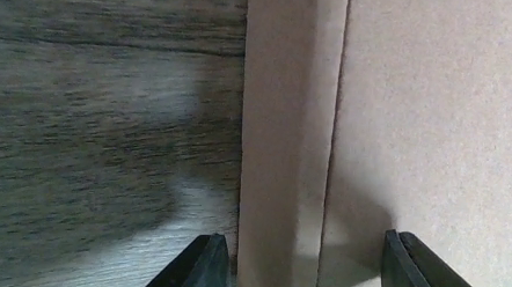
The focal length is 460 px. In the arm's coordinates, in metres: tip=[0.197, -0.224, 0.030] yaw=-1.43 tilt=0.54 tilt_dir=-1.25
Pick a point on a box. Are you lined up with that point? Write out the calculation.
Box: at (456, 68)
Where the gripper would land: (306, 260)
Offset right in the picture ≈ 0.033 m
Offset up in the picture ≈ 0.039 m
Picture right, in the arm's axes = (cos(yaw), sin(yaw)) = (cos(-1.43), sin(-1.43)) = (0.140, -0.990)
Picture up, in the arm's axes = (-sin(yaw), cos(yaw)) = (0.990, 0.140)
Move = offset right * picture right + offset up * picture up = 0.033 * (0.140, -0.990) + 0.039 * (0.990, 0.140) = (0.043, -0.027) m
New position = tip + move = (0.197, -0.224) + (0.043, -0.027) = (0.240, -0.251) m
Length of the move = sqrt(0.043^2 + (-0.027)^2) = 0.051 m
Lined up (within 0.02 m)? 0.051 >= 0.02, so no
